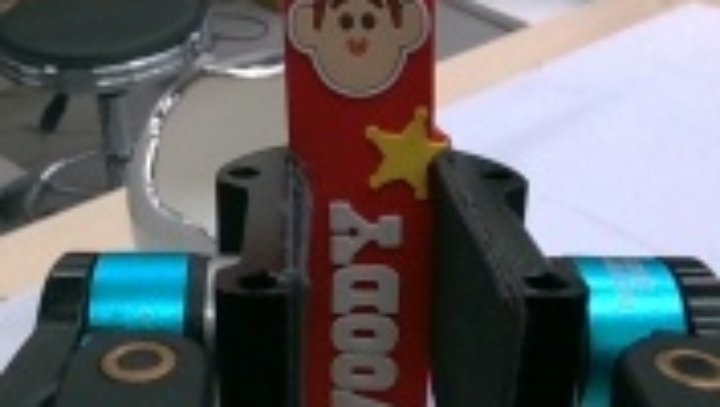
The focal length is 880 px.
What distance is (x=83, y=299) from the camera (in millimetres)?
81

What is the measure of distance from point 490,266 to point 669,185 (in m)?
0.480

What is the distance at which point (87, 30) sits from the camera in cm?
120.9

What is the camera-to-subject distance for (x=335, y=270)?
0.328ft

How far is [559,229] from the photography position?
0.487 meters

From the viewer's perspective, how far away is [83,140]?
183.3 centimetres

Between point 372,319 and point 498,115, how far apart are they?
517 millimetres

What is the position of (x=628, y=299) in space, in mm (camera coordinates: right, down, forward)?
(24, 8, 81)

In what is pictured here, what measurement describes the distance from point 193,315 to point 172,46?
3.833 ft

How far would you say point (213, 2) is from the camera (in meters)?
2.556

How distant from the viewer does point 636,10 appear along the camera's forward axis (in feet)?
2.608

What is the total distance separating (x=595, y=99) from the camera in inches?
25.00

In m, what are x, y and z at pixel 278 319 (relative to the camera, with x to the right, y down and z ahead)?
(-0.007, 0.010, 0.077)

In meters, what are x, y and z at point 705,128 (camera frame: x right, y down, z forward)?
(0.222, -0.049, 0.593)

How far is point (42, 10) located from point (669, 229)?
1058 mm

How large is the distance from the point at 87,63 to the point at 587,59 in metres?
0.702

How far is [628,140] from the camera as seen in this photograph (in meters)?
0.579
